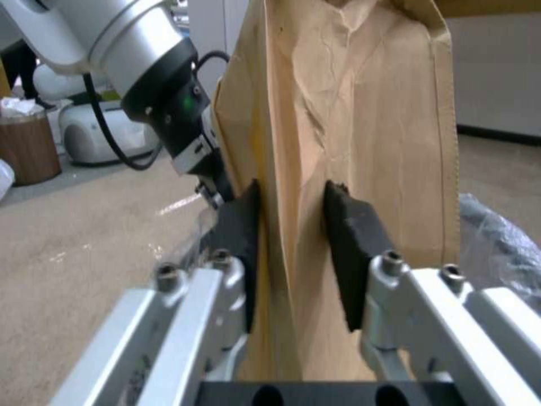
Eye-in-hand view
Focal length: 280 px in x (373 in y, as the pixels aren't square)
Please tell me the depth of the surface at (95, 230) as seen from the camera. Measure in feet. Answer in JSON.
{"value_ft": 3.3}
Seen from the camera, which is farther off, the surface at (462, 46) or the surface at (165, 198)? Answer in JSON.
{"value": "surface at (462, 46)"}
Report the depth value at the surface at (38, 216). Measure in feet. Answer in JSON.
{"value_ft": 3.7}
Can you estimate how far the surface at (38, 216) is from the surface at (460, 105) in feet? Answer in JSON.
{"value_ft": 8.0}
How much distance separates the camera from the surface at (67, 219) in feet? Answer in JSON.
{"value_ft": 3.6}
